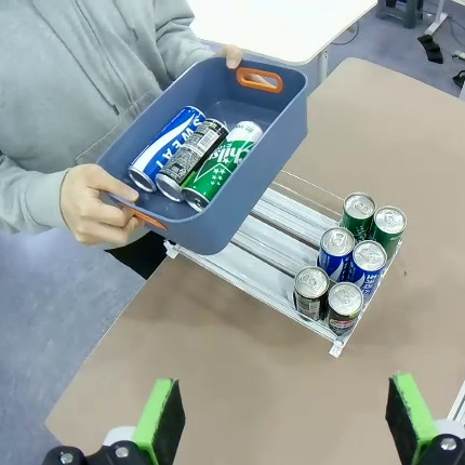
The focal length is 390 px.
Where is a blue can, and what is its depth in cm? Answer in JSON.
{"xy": [369, 258], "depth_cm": 56.6}
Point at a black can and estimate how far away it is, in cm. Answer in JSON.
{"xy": [209, 135], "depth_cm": 51.0}
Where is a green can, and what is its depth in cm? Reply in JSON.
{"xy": [203, 184], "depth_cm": 48.7}
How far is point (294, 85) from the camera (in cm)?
53.1
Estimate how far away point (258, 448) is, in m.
0.58
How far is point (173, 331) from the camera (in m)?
0.67
